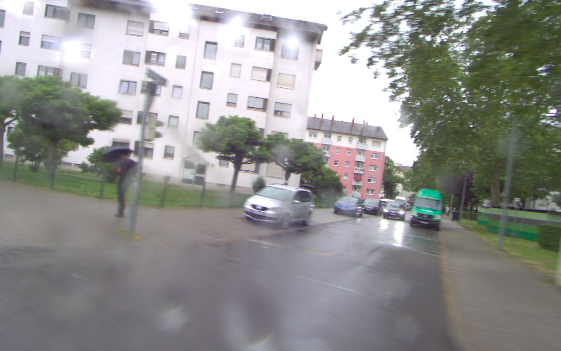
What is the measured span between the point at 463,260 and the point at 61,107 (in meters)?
16.7

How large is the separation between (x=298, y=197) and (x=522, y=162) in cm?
2077

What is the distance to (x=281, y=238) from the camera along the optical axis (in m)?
11.7

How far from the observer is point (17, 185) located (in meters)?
13.4

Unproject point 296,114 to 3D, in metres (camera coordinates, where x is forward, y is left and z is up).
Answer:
(34.51, -1.52, 5.70)

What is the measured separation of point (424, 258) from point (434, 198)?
16.6 m

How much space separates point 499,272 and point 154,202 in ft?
38.2

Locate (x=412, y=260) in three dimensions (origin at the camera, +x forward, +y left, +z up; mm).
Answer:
(10851, -3975, -2455)

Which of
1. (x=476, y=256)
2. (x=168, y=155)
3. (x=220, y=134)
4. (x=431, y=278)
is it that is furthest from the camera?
(x=168, y=155)

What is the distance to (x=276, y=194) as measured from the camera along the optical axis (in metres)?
16.1

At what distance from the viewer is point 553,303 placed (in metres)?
6.96

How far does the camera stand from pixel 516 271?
10.5 m

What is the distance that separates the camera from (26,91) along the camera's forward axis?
14448 mm

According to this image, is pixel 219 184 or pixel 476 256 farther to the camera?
pixel 219 184

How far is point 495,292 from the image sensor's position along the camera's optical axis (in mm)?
7332

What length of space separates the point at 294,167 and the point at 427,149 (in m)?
19.2

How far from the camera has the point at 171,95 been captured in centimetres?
3265

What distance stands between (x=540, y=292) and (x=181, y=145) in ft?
96.5

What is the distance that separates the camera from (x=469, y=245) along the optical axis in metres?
17.1

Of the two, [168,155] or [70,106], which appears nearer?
[70,106]

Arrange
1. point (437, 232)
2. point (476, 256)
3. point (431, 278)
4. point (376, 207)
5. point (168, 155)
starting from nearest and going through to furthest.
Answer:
point (431, 278) < point (476, 256) < point (437, 232) < point (168, 155) < point (376, 207)

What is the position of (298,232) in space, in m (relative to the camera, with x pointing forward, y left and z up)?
(13.76, -0.66, -2.14)
